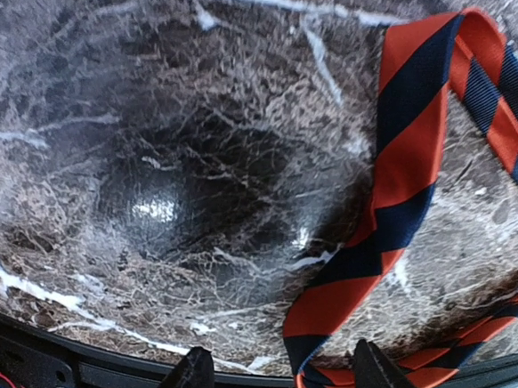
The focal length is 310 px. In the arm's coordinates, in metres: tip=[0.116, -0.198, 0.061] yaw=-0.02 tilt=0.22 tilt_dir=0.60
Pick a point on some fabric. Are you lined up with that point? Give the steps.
Fabric: at (410, 103)
Where the gripper would land: (264, 281)
Gap right in the image ≈ 0.053 m
Gap up in the image ≈ 0.081 m
Image right, in the arm's axes = (cos(yaw), sin(yaw)) = (cos(-0.02), sin(-0.02)) = (1.000, -0.020)
Image up, in the arm's axes = (-sin(yaw), cos(yaw)) = (0.020, 1.000)
Move = gap right × image right + gap up × image up = 0.053 × (1.000, -0.020) + 0.081 × (0.020, 1.000) = (0.055, 0.080) m
Goal = tip + move = (0.116, -0.198) + (0.055, 0.080) = (0.171, -0.118) m
Distance to move = √(0.055² + 0.080²) = 0.097 m
Lined up (within 0.02 m)? 0.097 ≥ 0.02, so no
